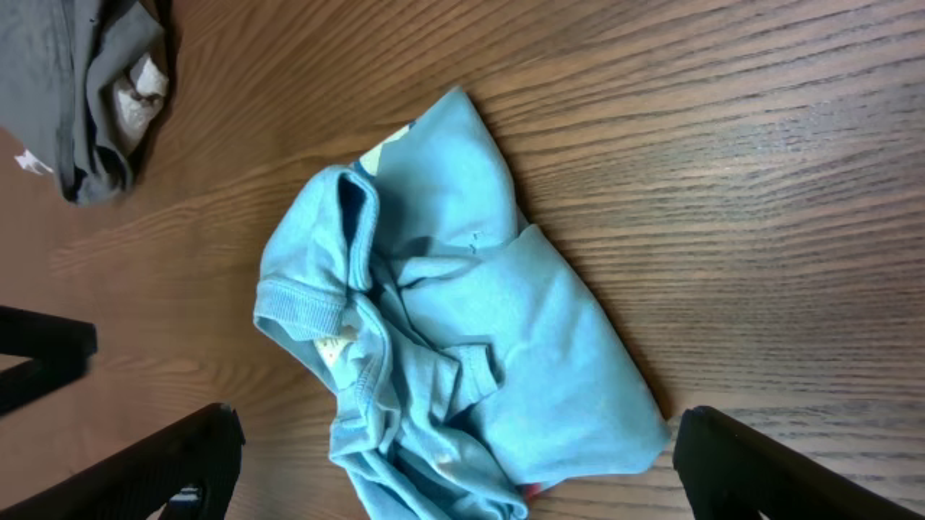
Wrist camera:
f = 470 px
[INFO] the blue cloth at x=425, y=302 lateral side: Left.
[INFO] gripper advance to level with the blue cloth at x=425, y=302: 0.132 m.
